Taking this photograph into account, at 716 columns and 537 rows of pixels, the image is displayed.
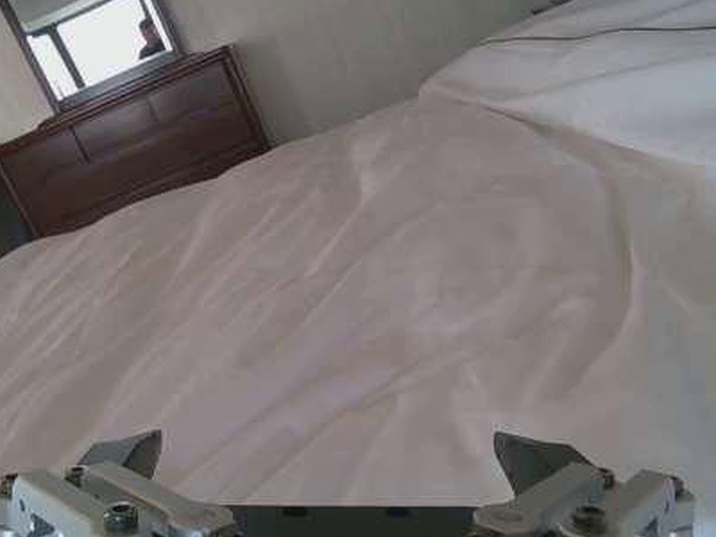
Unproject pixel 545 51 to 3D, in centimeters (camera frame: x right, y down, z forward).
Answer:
(25.6, -30.1, 100.2)

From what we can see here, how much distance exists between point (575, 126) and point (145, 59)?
282.1 centimetres

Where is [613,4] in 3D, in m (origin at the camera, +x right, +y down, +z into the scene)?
(0.328, -0.343, 0.946)

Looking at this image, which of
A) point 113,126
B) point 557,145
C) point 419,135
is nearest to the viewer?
point 557,145

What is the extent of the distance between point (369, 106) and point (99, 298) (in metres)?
2.70

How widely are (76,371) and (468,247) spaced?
1.328 feet

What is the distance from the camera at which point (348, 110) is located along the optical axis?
343.6 cm

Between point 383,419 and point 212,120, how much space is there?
104.35 inches

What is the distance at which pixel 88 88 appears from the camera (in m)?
3.23

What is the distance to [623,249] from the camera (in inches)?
21.08

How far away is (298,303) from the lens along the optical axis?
650 mm

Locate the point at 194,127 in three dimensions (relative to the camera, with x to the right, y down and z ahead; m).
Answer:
(-0.694, -0.592, 2.925)

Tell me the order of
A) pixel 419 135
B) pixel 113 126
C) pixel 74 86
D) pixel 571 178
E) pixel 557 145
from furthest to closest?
pixel 74 86, pixel 113 126, pixel 419 135, pixel 557 145, pixel 571 178

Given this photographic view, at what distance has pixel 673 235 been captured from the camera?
54.7 centimetres

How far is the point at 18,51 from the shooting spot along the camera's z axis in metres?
3.16

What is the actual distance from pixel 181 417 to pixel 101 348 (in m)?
0.25

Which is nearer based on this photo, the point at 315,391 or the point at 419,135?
the point at 315,391

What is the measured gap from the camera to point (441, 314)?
0.55 meters

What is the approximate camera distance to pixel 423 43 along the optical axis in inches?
133.05

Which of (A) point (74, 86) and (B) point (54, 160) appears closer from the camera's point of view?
(B) point (54, 160)

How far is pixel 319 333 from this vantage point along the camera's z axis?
1.914 ft

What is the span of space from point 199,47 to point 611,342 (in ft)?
10.46

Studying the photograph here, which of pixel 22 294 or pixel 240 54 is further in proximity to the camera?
pixel 240 54
